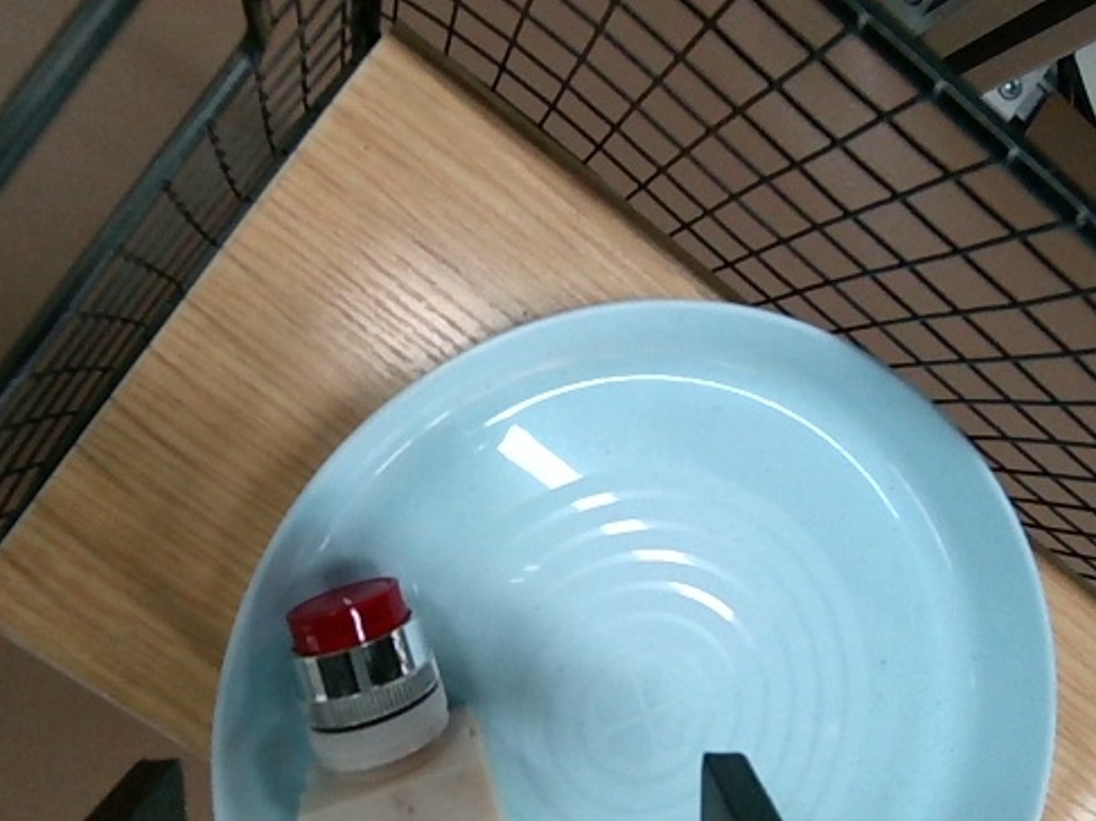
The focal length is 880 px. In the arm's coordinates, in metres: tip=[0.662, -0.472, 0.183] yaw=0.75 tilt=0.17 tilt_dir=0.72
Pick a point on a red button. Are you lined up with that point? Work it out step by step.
Red button: at (352, 614)
Where the gripper would land: (448, 775)
Error right in the image ≈ -0.017 m
Error up in the image ≈ 0.032 m
Image right, in the arm's axes = (cos(yaw), sin(yaw)) = (cos(0.75), sin(0.75)) = (0.732, 0.682)
Image up, in the arm's axes = (-sin(yaw), cos(yaw)) = (-0.682, 0.732)
Move = error right × image right + error up × image up = -0.017 × (0.732, 0.682) + 0.032 × (-0.682, 0.732) = (-0.034, 0.012) m
New position = tip + move = (0.662, -0.472) + (-0.034, 0.012) = (0.628, -0.460) m
Distance to move = √((-0.034)² + 0.012²) = 0.036 m
Lined up (within 0.02 m)? 0.036 ≥ 0.02, so no
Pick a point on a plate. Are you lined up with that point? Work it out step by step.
Plate: at (679, 531)
Where the gripper would land: (448, 775)
Error right in the image ≈ 0.057 m
Error up in the image ≈ 0.039 m
Image right, in the arm's axes = (cos(yaw), sin(yaw)) = (cos(0.75), sin(0.75)) = (0.732, 0.682)
Image up, in the arm's axes = (-sin(yaw), cos(yaw)) = (-0.682, 0.732)
Move = error right × image right + error up × image up = 0.057 × (0.732, 0.682) + 0.039 × (-0.682, 0.732) = (0.015, 0.067) m
New position = tip + move = (0.662, -0.472) + (0.015, 0.067) = (0.677, -0.405) m
Distance to move = √(0.015² + 0.067²) = 0.069 m
Lined up (within 0.02 m)? 0.069 ≥ 0.02, so no
